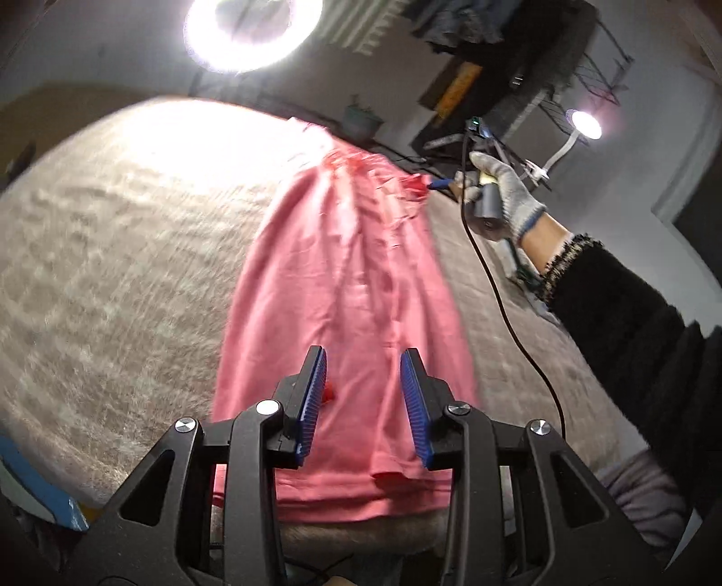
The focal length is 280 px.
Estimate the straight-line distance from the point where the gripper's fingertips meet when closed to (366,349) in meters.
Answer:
0.09

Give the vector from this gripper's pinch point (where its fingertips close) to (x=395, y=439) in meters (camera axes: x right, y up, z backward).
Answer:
(0.024, -0.074, -0.044)

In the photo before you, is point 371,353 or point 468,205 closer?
point 371,353

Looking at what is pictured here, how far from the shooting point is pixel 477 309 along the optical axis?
35.9cm

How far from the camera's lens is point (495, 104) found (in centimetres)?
70.5

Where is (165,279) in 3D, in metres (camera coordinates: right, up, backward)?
(-0.147, 0.005, -0.170)

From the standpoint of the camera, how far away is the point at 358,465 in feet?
0.50

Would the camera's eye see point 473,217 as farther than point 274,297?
Yes

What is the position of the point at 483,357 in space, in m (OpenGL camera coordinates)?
(0.142, -0.084, -0.296)

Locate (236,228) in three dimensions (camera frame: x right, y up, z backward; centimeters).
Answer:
(-11.9, 5.4, -24.0)

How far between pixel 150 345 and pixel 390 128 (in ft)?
5.00

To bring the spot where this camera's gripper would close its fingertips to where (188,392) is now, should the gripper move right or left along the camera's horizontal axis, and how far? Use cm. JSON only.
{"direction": "left", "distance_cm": 10.3}

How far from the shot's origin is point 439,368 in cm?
23.8

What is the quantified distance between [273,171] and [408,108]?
126.6cm

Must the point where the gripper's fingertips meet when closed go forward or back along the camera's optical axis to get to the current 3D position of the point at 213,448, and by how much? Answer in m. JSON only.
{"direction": "back", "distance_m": 0.068}

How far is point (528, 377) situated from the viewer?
0.32m

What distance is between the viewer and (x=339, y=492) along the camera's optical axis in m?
0.13

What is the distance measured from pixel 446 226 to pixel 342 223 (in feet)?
0.89

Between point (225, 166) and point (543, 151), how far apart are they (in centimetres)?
186.0

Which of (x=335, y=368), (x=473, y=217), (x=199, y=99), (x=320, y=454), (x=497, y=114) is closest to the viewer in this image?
(x=320, y=454)

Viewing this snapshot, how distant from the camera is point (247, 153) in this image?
342 mm

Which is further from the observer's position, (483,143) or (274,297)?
(483,143)

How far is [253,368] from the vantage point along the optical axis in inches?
6.49

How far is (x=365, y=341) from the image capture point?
0.739 feet

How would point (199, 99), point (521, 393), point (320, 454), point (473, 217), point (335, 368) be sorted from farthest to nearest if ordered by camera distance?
point (199, 99) > point (473, 217) > point (521, 393) > point (335, 368) > point (320, 454)

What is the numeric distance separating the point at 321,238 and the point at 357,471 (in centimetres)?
22.0

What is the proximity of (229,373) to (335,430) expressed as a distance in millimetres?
78
